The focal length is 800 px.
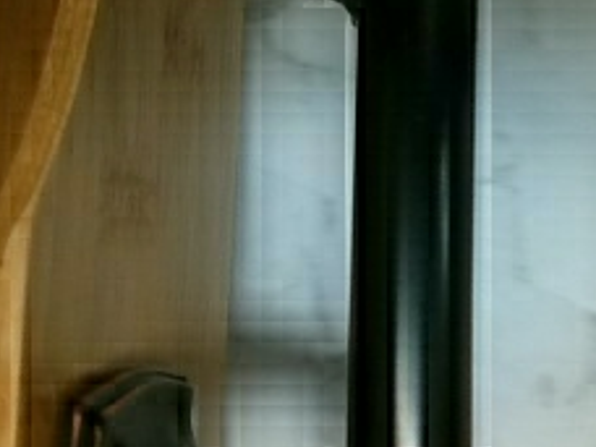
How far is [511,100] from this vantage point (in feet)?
0.720

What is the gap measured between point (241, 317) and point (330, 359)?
0.090ft

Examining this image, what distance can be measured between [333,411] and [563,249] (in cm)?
7.7

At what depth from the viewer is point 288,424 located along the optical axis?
22.5cm

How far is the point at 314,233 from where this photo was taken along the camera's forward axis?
8.96 inches

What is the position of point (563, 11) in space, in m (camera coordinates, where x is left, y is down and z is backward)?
(-0.074, -0.060, -0.218)

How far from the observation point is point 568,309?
212 mm

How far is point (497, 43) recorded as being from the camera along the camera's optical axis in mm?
221

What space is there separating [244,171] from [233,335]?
4.6cm

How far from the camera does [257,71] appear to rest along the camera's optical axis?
0.771ft

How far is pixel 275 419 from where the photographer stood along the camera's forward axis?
8.90 inches

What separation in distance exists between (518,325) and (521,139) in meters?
0.051

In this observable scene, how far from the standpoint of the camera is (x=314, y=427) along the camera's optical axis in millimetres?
224

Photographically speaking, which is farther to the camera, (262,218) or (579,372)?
(262,218)

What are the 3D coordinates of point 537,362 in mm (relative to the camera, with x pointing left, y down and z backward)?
(-64, 38, -213)

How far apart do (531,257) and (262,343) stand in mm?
78

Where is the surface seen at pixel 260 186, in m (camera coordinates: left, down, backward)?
(0.011, -0.010, -0.232)

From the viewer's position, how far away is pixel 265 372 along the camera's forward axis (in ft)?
0.747
